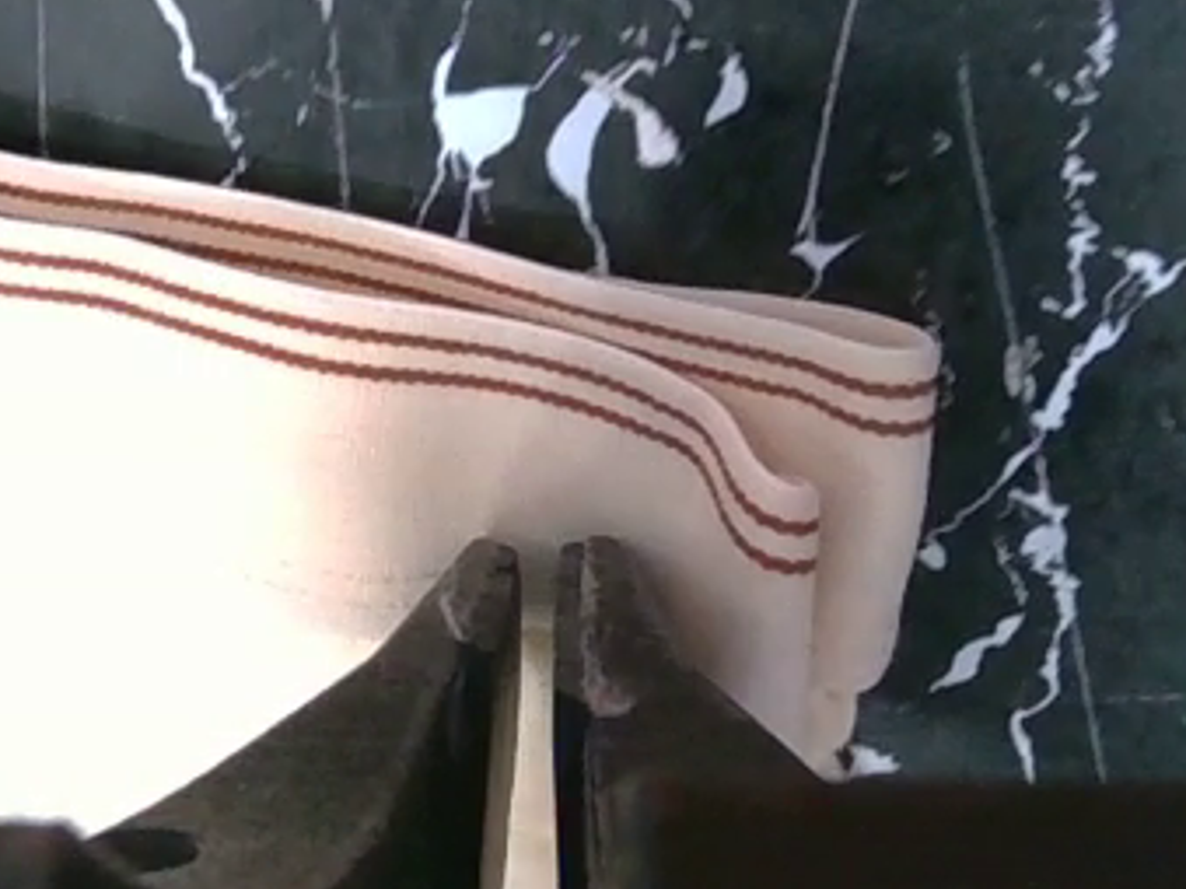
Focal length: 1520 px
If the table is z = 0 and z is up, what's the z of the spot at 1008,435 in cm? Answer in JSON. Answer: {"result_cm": 0.0}
